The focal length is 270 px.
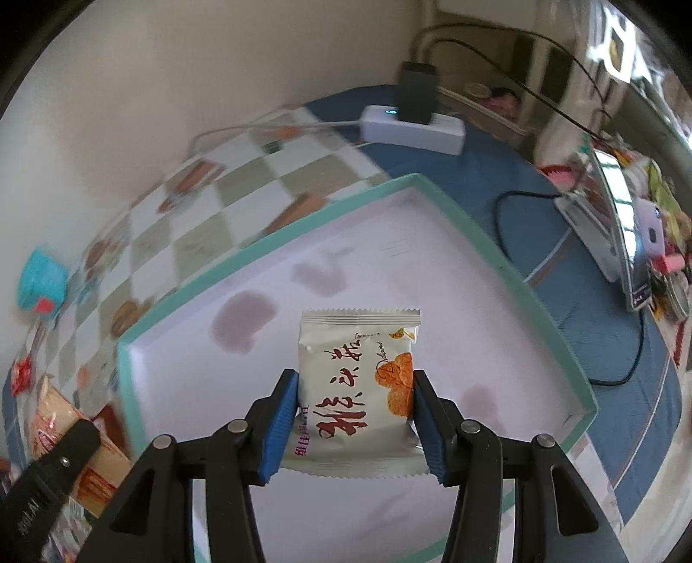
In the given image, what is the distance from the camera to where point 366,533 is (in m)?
0.122

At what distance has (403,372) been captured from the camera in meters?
0.104

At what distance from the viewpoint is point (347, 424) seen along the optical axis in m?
0.096

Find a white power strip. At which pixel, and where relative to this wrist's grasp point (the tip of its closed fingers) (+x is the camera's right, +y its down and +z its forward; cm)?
(415, 125), offset (6.9, -23.0, 10.5)

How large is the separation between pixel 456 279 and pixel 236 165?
276 millimetres

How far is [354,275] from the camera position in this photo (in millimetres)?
194

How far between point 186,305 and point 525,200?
13.03 inches

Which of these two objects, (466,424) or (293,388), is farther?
(293,388)

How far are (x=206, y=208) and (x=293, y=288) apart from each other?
15.3 centimetres

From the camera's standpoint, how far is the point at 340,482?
5.46 inches

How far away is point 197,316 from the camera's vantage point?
0.622 ft

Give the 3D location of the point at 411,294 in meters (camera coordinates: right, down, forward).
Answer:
(0.043, -0.008, 0.184)

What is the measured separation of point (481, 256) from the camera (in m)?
0.178

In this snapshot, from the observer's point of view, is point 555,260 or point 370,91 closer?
point 555,260

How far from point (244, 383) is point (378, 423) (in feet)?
0.363

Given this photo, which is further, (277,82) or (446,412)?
(277,82)

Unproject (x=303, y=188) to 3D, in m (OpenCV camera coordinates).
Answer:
(-0.046, -0.112, 0.236)

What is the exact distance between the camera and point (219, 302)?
0.193 meters

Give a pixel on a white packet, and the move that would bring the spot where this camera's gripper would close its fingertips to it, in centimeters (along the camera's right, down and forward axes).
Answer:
(359, 381), offset (0.2, -0.6, -2.6)
